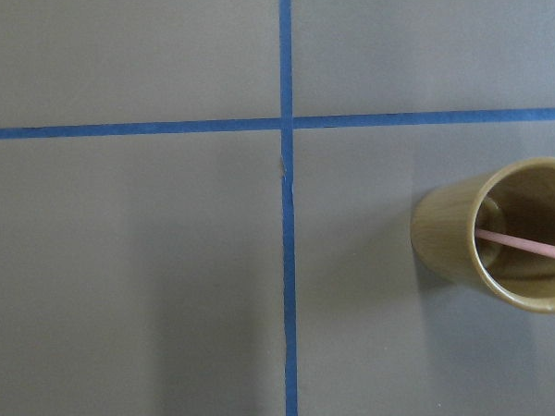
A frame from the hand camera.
pixel [281, 312] depth estimate: 14.4 inches
range to pixel [125, 403]: 14.6 inches
pixel [332, 240] depth estimate: 14.3 inches
estimated 3D distance, pixel [96, 393] to pixel [338, 369]: 8.3 inches
range to pixel [96, 393]: 14.7 inches
distance camera to pixel [256, 14]: 14.6 inches
